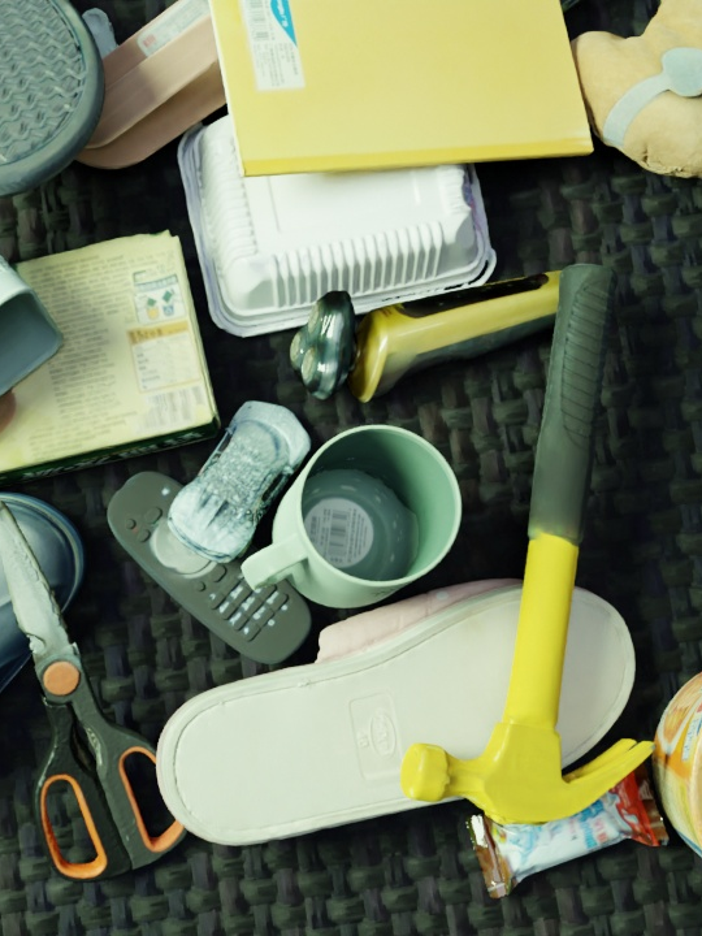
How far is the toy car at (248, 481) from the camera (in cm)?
67.4
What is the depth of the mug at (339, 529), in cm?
63.6
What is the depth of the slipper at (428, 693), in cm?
65.6
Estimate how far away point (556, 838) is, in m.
0.650
